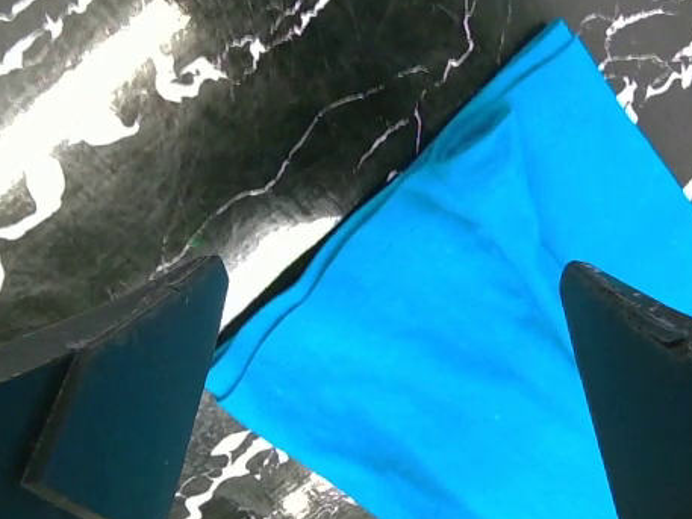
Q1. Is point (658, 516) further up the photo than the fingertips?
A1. No

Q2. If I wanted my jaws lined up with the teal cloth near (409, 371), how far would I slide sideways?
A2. 0.6 cm right

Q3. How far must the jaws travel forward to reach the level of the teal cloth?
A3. Approx. 2.7 cm

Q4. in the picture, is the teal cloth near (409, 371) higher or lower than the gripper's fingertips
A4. Lower

